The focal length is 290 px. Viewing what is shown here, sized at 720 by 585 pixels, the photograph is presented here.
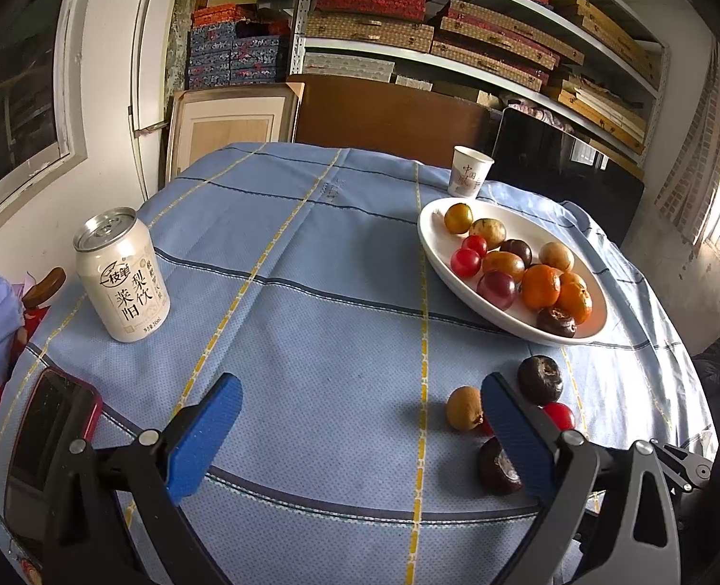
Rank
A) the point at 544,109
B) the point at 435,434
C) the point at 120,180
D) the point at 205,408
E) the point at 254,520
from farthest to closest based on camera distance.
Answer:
1. the point at 544,109
2. the point at 120,180
3. the point at 435,434
4. the point at 254,520
5. the point at 205,408

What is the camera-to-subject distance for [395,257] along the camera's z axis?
0.311 m

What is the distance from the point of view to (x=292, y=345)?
21.1 centimetres

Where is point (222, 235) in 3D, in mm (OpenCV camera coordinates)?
(-151, -63, 293)

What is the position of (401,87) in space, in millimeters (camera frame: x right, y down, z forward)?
(179, -879, 1023)

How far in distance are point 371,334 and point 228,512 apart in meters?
0.166

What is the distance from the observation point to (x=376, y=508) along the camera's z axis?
134mm

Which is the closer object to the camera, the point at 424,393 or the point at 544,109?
the point at 424,393

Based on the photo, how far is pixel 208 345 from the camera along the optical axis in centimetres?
19.6

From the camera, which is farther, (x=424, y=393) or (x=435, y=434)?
(x=424, y=393)

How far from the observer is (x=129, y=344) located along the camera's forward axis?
0.178m

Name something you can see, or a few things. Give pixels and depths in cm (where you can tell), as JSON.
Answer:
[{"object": "loose fruits", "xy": [464, 413], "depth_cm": 16.6}, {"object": "paper cup", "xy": [469, 172], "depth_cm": 44.0}, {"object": "drink can", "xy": [122, 274], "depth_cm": 14.5}, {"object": "plate", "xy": [441, 262]}, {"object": "phone", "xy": [46, 438]}]

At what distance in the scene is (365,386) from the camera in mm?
195

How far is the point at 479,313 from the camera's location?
0.794 ft

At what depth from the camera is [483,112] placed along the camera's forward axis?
1.035 meters

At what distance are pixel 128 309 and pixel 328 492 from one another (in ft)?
0.586

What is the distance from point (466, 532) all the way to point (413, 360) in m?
0.133

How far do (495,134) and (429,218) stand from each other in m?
1.119
